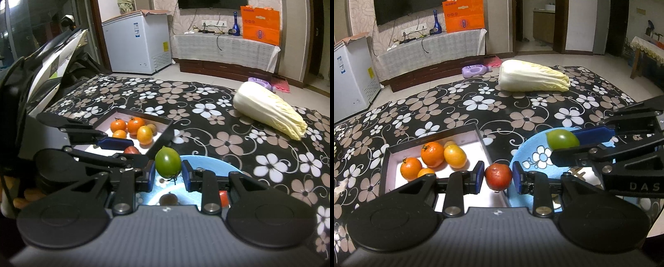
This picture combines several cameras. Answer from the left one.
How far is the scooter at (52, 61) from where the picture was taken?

84.5 cm

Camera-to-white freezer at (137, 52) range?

180.6 cm

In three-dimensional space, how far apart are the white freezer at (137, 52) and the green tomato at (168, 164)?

198.4 cm

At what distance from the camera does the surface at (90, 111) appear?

47.3 cm

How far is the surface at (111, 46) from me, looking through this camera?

195.7 cm

